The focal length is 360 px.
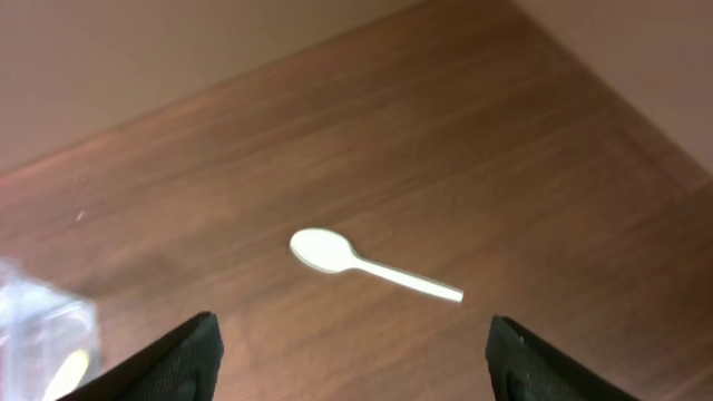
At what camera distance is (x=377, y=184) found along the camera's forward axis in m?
0.389

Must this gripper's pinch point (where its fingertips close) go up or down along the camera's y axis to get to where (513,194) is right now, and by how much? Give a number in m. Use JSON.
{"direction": "up", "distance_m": 0.040}

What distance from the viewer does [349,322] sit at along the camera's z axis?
0.328 meters

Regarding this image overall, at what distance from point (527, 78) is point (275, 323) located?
1.327 ft

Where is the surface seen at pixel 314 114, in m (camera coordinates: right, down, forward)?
(-0.047, -0.103, 0.437)

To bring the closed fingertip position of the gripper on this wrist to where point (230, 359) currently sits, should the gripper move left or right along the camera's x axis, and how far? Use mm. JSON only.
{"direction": "left", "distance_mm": 109}

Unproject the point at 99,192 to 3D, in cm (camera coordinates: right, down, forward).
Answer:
(-28.8, -0.8, 40.6)

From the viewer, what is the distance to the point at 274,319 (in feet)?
1.094

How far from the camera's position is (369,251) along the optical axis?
356 millimetres

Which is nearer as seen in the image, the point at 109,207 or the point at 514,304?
the point at 514,304

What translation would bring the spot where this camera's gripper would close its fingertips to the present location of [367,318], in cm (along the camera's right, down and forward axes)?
(1.3, 7.3, 23.4)

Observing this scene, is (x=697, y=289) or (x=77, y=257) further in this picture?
(x=77, y=257)

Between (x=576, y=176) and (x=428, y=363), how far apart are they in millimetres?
248

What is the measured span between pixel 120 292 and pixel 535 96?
0.502 m

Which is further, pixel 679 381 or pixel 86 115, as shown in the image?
pixel 86 115

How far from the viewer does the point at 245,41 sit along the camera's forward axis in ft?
1.429

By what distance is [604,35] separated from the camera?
42.5 cm

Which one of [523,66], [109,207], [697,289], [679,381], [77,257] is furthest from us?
[523,66]

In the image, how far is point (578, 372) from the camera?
0.209 ft

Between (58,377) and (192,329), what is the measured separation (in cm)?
35.7

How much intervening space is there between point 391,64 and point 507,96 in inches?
5.86

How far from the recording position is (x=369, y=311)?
0.331m

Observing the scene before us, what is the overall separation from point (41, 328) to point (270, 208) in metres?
0.239

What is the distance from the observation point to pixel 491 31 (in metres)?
0.482

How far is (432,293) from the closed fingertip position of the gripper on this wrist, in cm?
25.7

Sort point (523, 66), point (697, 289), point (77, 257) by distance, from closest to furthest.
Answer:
point (697, 289)
point (77, 257)
point (523, 66)

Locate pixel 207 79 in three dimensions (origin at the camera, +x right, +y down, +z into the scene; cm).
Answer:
(-18.3, -15.1, 45.3)
